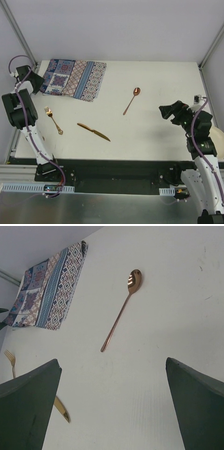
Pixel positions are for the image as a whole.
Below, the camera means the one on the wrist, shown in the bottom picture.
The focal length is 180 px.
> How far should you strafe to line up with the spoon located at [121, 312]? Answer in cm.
right: 1.7 cm
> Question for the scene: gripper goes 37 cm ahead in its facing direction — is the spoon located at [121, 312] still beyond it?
nope
